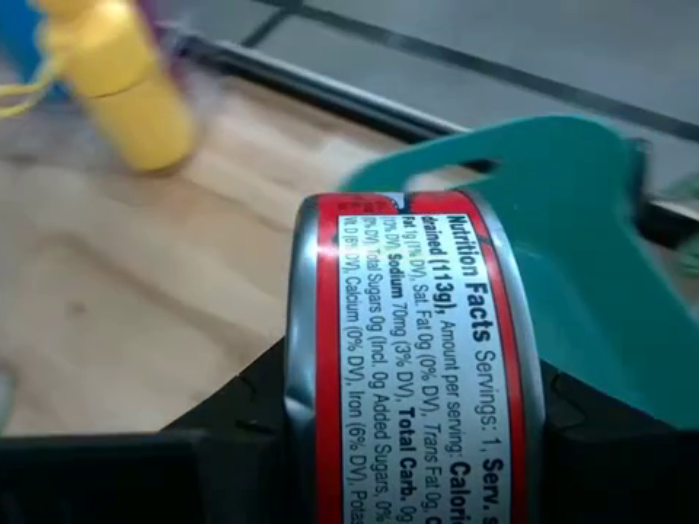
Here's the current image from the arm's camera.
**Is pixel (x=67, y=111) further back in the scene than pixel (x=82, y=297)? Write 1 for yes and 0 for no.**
1

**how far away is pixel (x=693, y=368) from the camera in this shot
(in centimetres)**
25.6

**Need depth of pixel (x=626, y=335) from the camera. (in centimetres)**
29.9

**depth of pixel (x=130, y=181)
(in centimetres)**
45.1

